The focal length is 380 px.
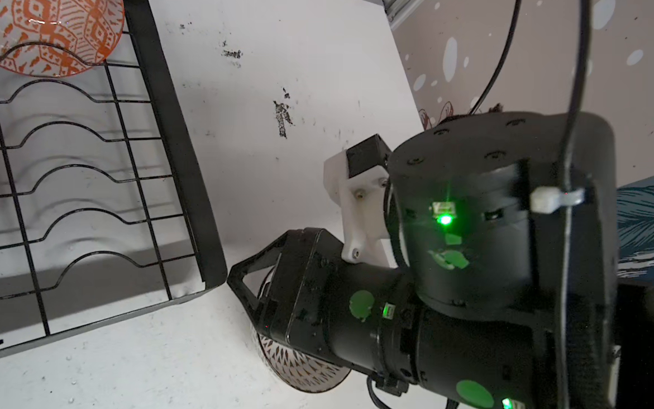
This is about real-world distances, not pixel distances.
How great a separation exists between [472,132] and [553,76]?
0.516 meters

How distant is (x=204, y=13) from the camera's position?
0.453 m

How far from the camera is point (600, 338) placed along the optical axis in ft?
0.451

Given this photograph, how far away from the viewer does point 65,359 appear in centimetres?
24.9

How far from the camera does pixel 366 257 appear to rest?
239mm

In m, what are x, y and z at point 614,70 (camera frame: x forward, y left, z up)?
(0.546, -0.349, 0.152)

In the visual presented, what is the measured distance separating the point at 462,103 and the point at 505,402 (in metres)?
0.602

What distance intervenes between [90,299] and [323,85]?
393 millimetres

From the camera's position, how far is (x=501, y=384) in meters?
0.160

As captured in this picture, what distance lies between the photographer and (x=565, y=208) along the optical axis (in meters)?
0.130

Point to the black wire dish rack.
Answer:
(178,143)

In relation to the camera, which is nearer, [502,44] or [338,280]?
[338,280]

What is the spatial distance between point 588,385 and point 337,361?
0.122 meters

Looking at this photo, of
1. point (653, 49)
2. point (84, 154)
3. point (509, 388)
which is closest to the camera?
point (509, 388)

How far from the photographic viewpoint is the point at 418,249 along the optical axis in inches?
6.07

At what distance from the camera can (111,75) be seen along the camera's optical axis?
34.7 cm

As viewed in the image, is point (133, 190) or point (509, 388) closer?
point (509, 388)

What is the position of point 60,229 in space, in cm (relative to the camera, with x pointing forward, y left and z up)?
(27.5, 21.7, -1.9)
